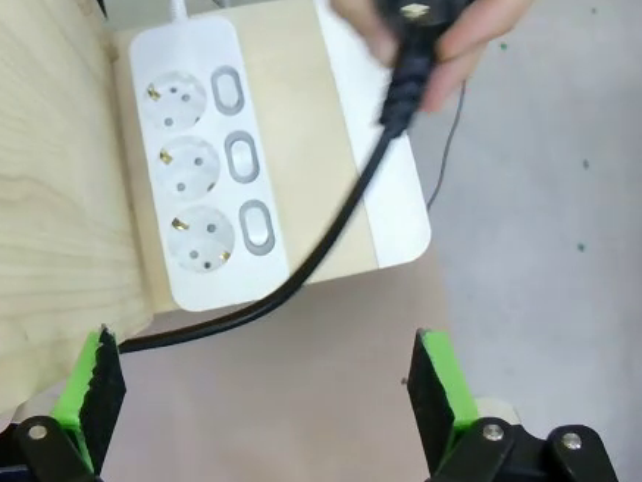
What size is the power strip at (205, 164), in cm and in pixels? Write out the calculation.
True size: about 17.3 cm
Edges: (176, 21), (234, 303)
Size in the image = sqrt((234 - 176)^2 + (303 - 21)^2) = 288 px
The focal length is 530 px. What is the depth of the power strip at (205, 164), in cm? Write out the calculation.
Depth = focal length * true size / size in the image = 530 * 17.3 / 288 = 31.8 cm
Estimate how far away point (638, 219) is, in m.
1.308
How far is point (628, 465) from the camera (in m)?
1.199
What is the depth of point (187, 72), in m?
0.312
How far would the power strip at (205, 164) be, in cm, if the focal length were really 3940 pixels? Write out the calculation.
Depth = focal length * true size / size in the image = 3940 * 17.3 / 288 = 236.7 cm
